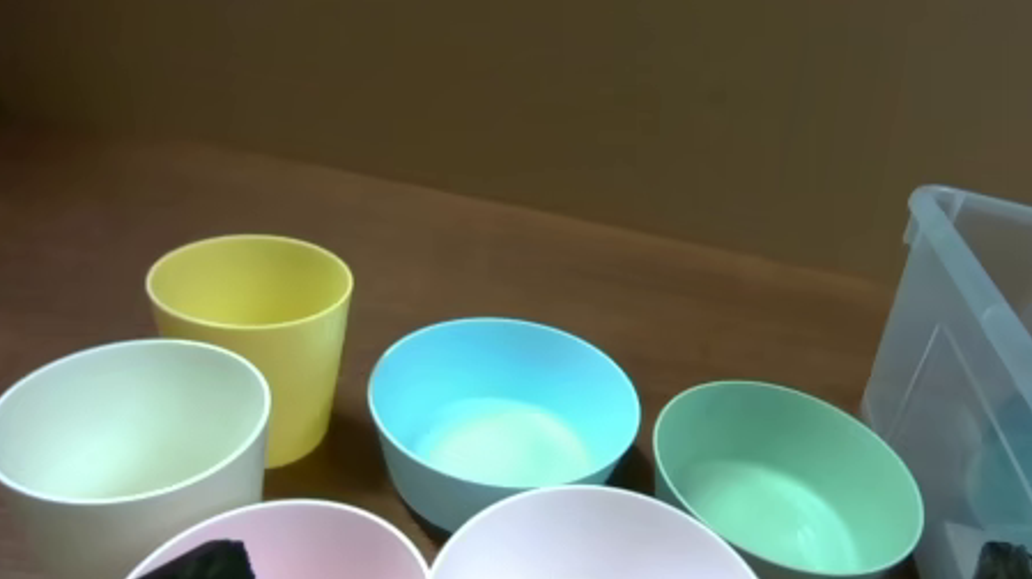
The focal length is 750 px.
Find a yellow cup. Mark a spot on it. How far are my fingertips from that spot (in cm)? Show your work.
Where the fingertips would meet: pixel (608, 578), depth: about 9.5 cm
Yellow cup: pixel (249, 290), depth: about 33.5 cm
Forward = object depth - fingertip depth = 33.5 - 9.5 = 24.0 cm
Right of the fingertips: about -16.4 cm
Down from the fingertips: about -4.4 cm
Straight-line distance = sqrt(forward^2 + right^2 + down^2) = sqrt(24.0^2 + (-16.4)^2 + (-4.4)^2) = 29.4 cm
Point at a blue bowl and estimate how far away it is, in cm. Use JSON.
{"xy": [504, 403], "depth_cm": 38.8}
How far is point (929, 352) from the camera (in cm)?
34.2
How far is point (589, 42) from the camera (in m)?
0.558
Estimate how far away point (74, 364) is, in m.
0.238
